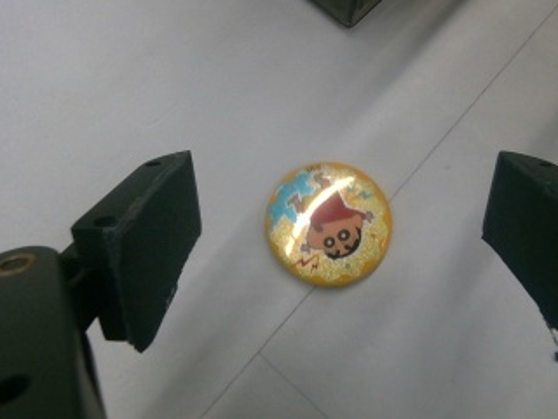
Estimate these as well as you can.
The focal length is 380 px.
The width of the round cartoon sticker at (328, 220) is 4.3cm.
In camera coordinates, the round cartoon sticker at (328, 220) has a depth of 13.0cm.
